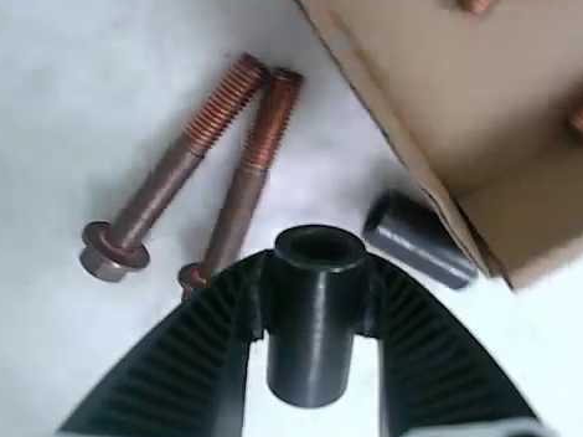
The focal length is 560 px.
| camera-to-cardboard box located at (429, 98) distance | 15.6 centimeters |
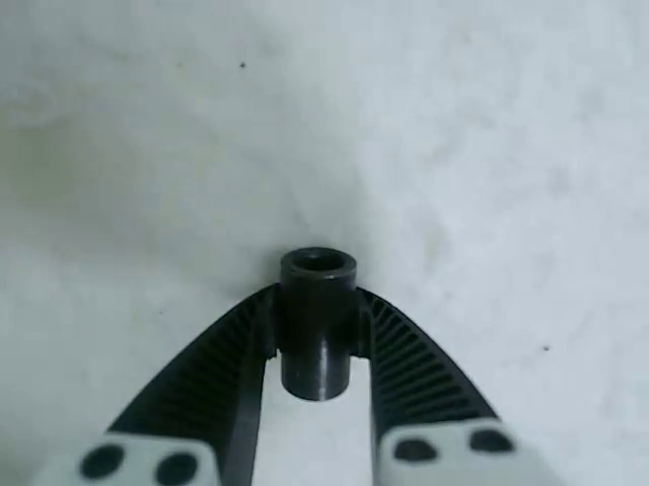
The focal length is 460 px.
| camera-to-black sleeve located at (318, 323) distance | 11.8 centimeters |
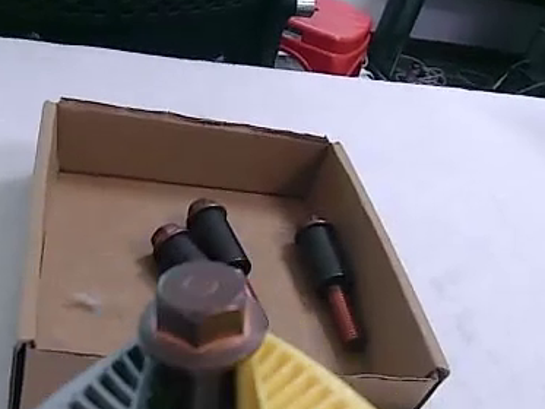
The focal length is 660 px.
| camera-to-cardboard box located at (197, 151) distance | 34.7 centimeters |
